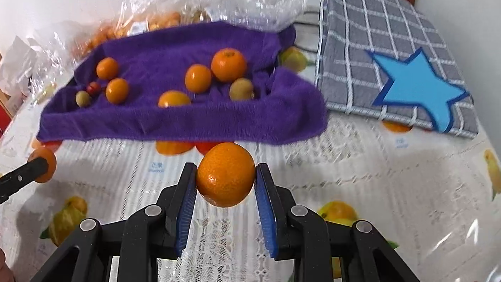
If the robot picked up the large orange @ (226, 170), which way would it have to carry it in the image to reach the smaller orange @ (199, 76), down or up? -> up
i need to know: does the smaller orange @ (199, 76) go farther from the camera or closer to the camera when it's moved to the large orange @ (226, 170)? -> closer
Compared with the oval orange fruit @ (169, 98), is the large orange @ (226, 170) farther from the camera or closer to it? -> closer
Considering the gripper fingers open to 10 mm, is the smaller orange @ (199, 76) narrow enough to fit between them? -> no
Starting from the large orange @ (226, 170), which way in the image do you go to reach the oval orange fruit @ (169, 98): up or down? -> up
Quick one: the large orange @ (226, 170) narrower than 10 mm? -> no
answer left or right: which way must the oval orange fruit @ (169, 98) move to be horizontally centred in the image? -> right
